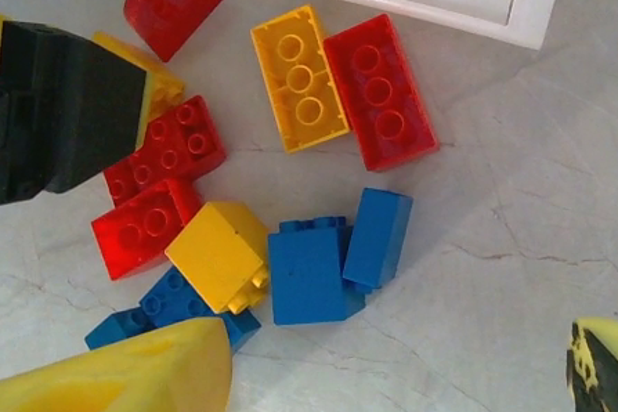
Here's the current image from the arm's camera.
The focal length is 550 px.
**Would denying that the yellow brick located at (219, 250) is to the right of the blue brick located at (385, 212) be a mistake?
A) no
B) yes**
A)

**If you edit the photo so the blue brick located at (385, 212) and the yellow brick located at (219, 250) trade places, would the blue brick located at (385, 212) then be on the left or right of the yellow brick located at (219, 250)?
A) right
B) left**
B)

